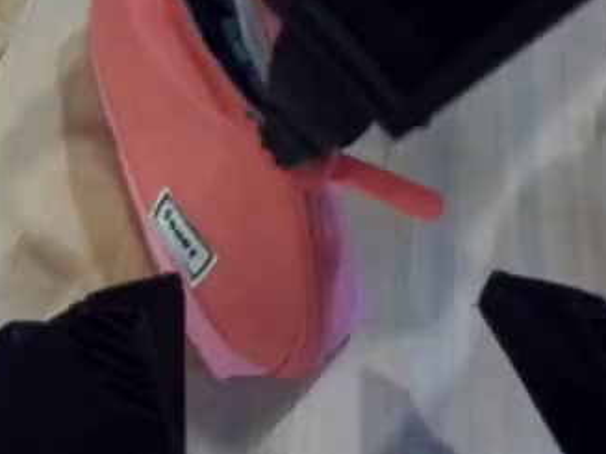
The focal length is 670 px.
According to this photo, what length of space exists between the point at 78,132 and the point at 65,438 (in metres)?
0.216

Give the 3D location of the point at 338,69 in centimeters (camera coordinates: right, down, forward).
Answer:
(0.6, -2.9, 12.7)

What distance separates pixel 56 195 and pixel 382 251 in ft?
0.520

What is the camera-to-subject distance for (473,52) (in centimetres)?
11.6

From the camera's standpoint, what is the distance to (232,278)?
0.254 m

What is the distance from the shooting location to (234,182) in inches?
9.50

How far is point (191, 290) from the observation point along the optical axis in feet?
0.874

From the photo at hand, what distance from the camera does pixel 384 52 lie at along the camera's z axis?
12.2cm

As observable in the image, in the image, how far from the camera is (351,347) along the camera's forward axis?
30.6cm

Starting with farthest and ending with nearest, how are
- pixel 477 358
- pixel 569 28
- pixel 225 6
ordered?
pixel 569 28, pixel 477 358, pixel 225 6

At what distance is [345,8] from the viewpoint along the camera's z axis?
121 millimetres

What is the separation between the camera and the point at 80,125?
0.324 meters

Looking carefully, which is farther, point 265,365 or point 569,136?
point 569,136

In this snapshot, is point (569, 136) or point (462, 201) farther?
point (569, 136)

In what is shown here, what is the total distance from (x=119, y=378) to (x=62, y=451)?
2.6 centimetres

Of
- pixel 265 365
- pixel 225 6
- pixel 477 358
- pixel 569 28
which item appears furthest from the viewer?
pixel 569 28

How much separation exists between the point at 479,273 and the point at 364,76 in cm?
24.1

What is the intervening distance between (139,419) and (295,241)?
10.2cm

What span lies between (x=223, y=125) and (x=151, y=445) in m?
0.130

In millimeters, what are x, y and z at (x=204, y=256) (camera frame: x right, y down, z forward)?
(-38, 11, 260)

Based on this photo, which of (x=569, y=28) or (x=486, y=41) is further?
(x=569, y=28)

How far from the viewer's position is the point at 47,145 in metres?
0.312

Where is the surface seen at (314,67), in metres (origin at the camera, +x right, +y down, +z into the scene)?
(0.002, -0.031, 0.135)
